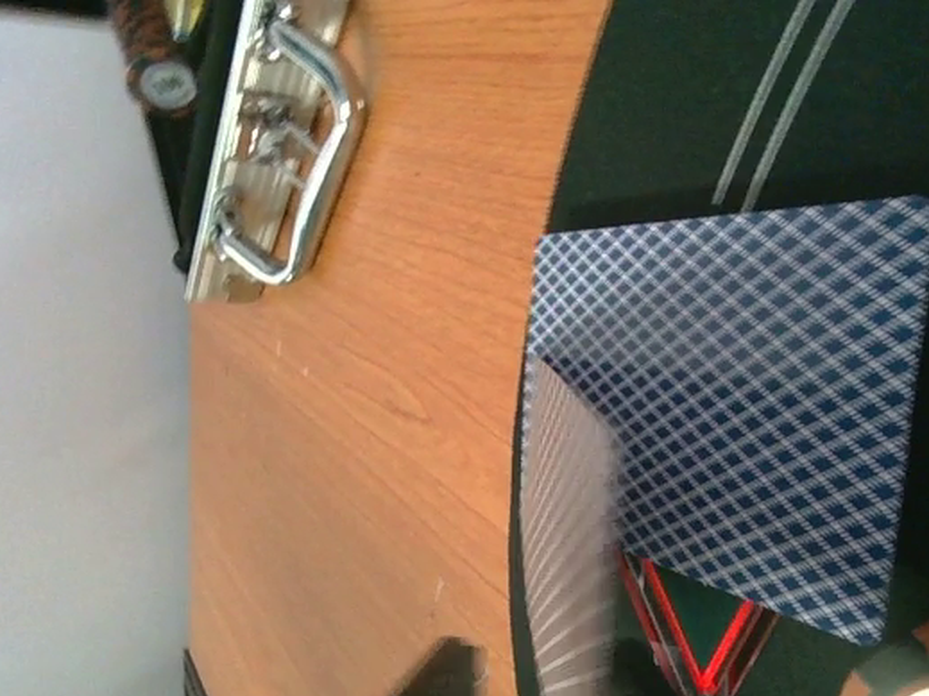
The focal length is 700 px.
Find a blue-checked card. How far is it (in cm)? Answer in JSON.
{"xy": [743, 348], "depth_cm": 11.5}
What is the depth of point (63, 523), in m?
0.511
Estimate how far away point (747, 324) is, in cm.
11.4
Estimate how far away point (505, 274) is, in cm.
18.2
